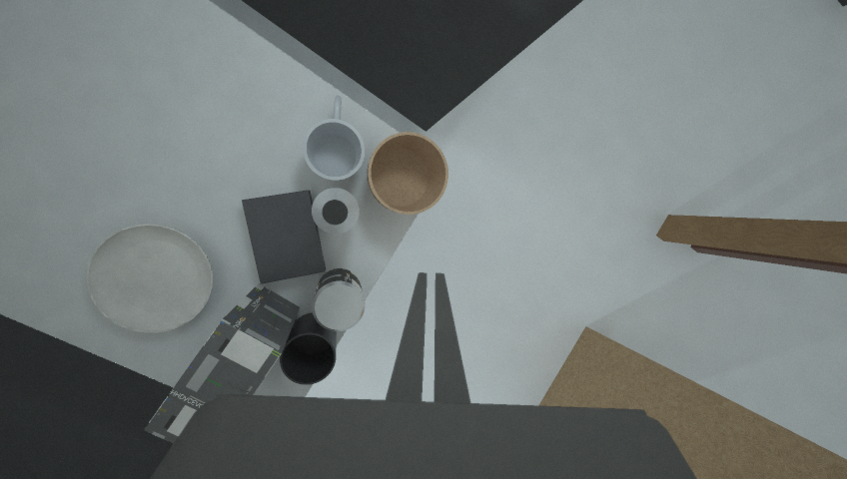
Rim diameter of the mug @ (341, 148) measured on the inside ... 3 in
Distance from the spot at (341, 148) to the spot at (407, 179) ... 5 in
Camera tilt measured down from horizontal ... 76°
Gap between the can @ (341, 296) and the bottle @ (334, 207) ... 3 in
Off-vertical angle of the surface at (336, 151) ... 90°
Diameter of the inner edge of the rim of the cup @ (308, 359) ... 3 in
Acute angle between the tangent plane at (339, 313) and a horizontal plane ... 0°
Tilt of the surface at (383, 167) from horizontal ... 0°
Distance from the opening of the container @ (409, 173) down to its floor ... 3 in
